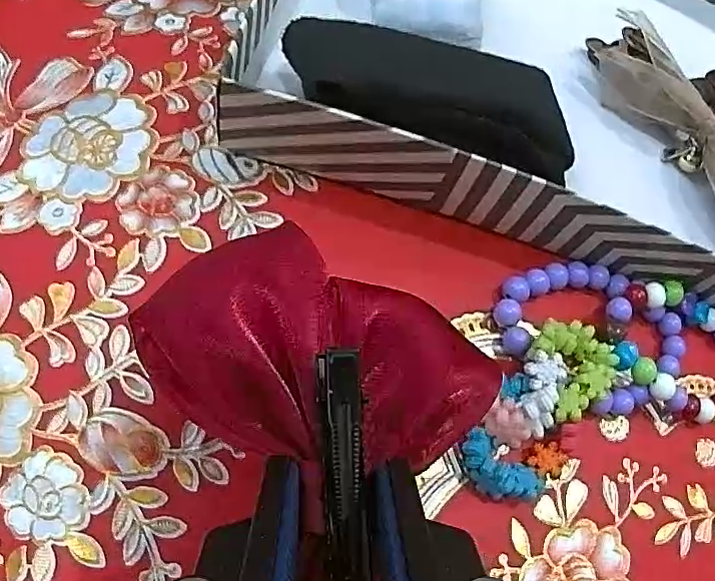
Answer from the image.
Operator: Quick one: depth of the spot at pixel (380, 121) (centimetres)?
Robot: 20.0 cm
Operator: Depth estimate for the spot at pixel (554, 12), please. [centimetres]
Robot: 29.0 cm
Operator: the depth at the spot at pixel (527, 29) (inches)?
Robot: 11.0 in
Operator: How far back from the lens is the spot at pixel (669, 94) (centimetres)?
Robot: 23.9 cm
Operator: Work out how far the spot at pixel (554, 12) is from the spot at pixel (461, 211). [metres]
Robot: 0.158 m
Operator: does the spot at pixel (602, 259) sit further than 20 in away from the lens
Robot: No
